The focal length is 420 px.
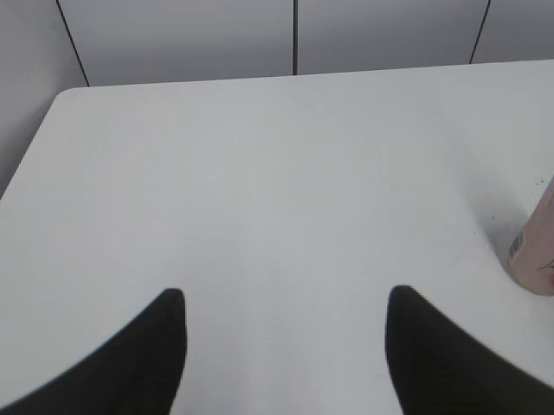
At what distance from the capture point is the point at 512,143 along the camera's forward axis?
0.481 meters

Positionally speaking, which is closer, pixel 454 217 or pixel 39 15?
pixel 454 217

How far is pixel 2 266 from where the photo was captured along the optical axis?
1.175 ft

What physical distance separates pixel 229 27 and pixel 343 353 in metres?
0.506

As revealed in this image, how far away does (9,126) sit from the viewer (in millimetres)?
495

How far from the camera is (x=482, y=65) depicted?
62.0 centimetres

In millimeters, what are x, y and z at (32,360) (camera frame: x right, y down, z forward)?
(-173, 115, 299)

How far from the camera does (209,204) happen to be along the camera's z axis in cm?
41.2

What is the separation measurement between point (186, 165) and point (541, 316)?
348 mm

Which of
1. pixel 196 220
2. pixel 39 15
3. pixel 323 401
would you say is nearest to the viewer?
pixel 323 401

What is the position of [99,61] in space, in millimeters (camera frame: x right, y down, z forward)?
(-270, -201, 643)

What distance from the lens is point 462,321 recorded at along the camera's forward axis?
0.321 metres

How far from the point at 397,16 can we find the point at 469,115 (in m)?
0.226

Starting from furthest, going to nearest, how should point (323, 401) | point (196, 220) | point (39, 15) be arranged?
1. point (39, 15)
2. point (196, 220)
3. point (323, 401)

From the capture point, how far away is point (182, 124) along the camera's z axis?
1.685 feet

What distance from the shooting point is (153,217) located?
1.310 ft

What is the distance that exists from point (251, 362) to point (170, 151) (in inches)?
10.33

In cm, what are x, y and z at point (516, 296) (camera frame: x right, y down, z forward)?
(18.6, 7.9, 33.6)

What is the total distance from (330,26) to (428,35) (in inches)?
6.44

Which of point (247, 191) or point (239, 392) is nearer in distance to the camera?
point (239, 392)

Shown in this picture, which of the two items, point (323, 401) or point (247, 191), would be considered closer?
point (323, 401)

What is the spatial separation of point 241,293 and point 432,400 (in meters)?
0.262

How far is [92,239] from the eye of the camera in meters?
0.380
